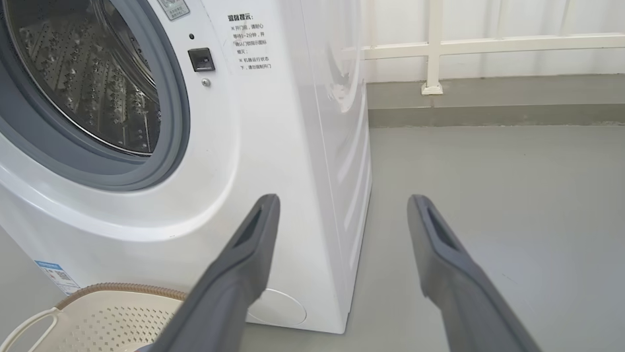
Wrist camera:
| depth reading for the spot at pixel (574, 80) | 1012 millimeters |
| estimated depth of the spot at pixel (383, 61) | 1108 millimeters |
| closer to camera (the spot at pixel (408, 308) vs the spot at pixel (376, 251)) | the spot at pixel (408, 308) |
